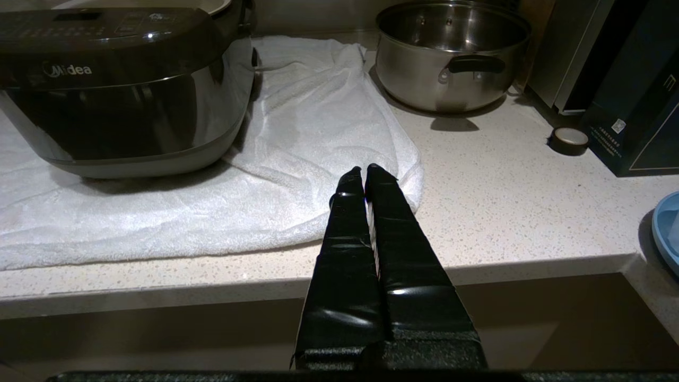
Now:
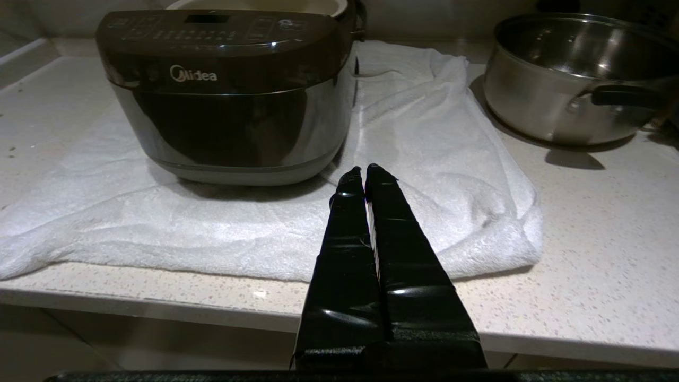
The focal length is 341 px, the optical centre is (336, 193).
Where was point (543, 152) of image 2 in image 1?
[429, 120]
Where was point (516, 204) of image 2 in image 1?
[401, 165]
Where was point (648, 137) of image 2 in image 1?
[515, 100]
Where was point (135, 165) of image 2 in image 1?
[35, 173]
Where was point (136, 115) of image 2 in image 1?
[16, 116]
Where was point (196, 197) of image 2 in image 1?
[101, 194]
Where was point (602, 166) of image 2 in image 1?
[477, 128]
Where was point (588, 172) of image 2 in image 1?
[465, 133]
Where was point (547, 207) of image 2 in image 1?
[429, 166]
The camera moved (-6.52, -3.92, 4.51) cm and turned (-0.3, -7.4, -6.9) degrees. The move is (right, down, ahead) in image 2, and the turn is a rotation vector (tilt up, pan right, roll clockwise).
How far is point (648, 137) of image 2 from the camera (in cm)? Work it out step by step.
In image 1: (515, 100)
Lens distortion: too large to triangulate
Depth by eye ≈ 51.6 cm
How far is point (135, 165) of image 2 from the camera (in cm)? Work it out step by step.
In image 1: (35, 173)
Lens distortion: small
Corrected for the turn = (35, 173) rotated by (0.3, 7.4, 6.9) degrees = (110, 143)
Parallax in x = 110 - 135 = -25 px
Pixels from centre = 110 - 336 = -226 px
Depth = (focal length × move right - pixels from centre × move ahead) / parallax = (341 × (-6.52) - (-226) × 4.51) / (-25) = (-2223.32 - (-1019.26)) / (-25) = -1204.06 / (-25) = 48.2 cm
